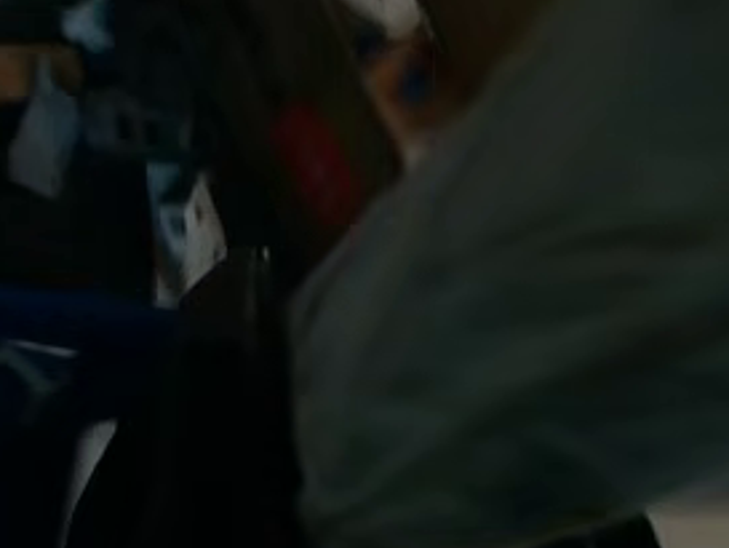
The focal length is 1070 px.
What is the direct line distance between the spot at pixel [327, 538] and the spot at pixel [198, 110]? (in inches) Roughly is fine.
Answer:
33 inches
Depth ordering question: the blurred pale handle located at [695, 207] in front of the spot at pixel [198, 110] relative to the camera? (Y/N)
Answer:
Y
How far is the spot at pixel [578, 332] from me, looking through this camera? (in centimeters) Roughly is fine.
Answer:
7 centimeters
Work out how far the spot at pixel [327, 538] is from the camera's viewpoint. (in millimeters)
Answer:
71 millimeters
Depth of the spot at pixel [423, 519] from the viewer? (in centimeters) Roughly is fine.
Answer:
7 centimeters
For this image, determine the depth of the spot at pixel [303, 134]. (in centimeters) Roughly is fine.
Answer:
86 centimeters
